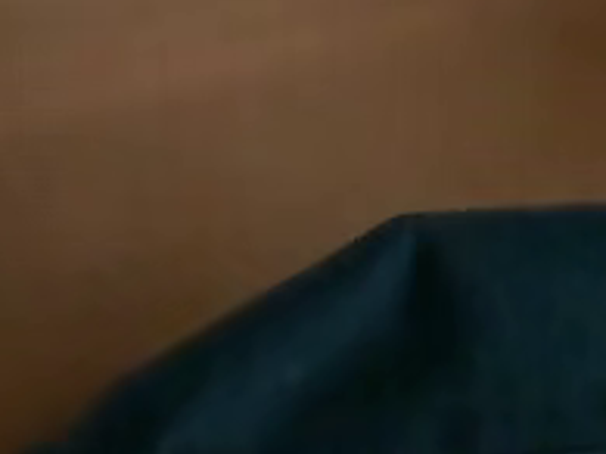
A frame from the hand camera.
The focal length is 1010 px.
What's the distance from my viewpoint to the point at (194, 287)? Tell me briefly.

The point at (194, 287) sits about 617mm away.

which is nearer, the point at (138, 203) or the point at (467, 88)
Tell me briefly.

It's the point at (138, 203).

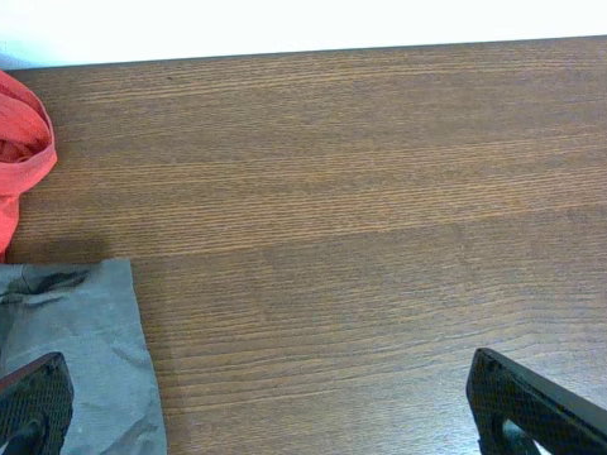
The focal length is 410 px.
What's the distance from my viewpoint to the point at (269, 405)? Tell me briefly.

The point at (269, 405) sits about 273mm away.

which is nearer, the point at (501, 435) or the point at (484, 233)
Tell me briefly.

It's the point at (501, 435).

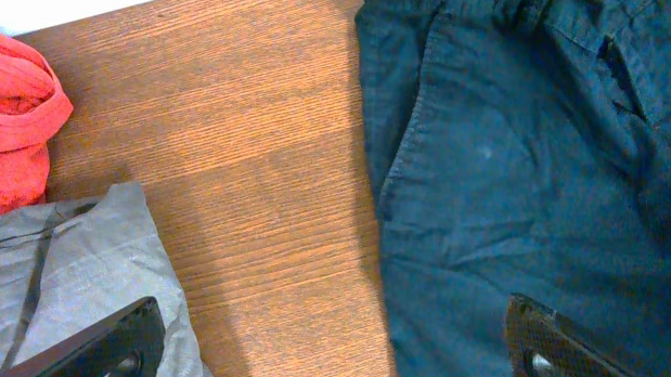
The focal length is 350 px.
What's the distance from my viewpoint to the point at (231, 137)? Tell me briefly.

The point at (231, 137) sits about 276mm away.

